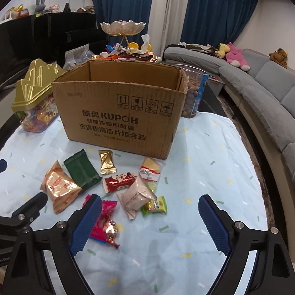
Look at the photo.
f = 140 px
- measured depth of the box located at (123, 113): 21 centimeters
- distance from the snacks located at (112, 188) to the box located at (123, 113): 12 centimeters
- direct distance the point at (223, 51)–the point at (169, 136): 254 centimeters
- the snacks located at (112, 188) observed depth: 22 centimeters
- nearest pick (the point at (267, 175), the pink packet located at (105, 222)): the pink packet located at (105, 222)
- camera range to the point at (223, 51): 171 centimeters
- greater camera distance (the point at (70, 190), the point at (126, 266)): the point at (70, 190)
